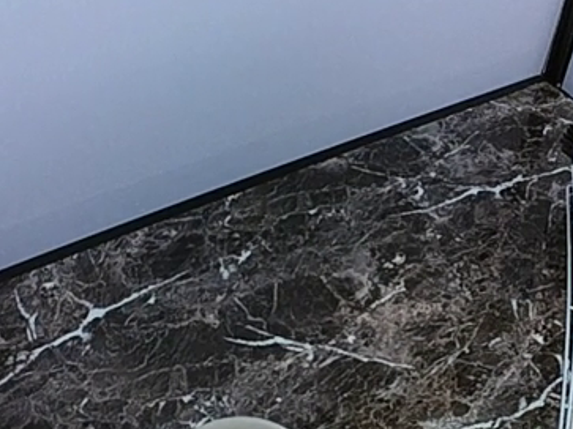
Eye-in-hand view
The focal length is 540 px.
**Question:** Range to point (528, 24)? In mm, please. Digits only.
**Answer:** 745

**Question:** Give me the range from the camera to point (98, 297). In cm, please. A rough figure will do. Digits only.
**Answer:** 51

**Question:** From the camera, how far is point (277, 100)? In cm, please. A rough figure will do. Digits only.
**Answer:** 60

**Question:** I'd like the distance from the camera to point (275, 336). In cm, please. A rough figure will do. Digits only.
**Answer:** 49

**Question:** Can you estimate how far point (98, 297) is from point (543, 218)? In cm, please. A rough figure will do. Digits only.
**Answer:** 50

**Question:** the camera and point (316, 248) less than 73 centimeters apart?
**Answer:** Yes

